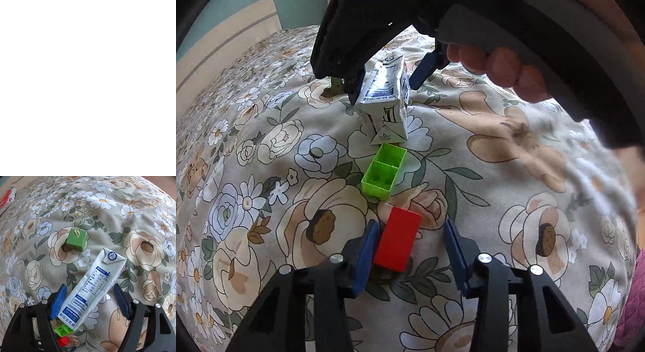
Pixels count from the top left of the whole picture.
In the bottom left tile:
Question: For the milk carton near (90, 288) and the surface at (63, 224), which is farther from the camera? Format: JSON
Answer: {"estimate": "surface at (63, 224)"}

Question: For the surface at (35, 320) and the surface at (80, 194), which is farther from the camera? Format: JSON
Answer: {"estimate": "surface at (80, 194)"}

Question: For the surface at (141, 281) and the surface at (96, 211), which is farther from the camera? Format: JSON
Answer: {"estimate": "surface at (96, 211)"}

Question: quick q: the surface at (128, 224) under 30cm from the cam? Format: JSON
Answer: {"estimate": true}

